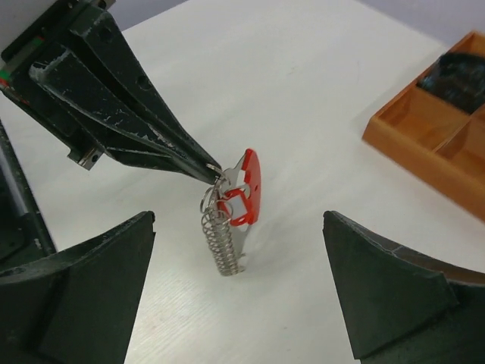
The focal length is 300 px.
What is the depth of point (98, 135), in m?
0.194
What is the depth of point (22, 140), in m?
0.481
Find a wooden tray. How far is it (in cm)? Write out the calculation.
Location: (430, 136)
Opposite edges: (421, 178), (466, 113)
Span in the image = sqrt((466 - 421)^2 + (178 - 113)^2) = 79 px
Physical span ≈ 10.3 cm
Distance from the camera = focal length * physical span / span in the image = 300 * 10.3 / 79 = 39.1 cm
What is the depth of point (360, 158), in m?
0.412
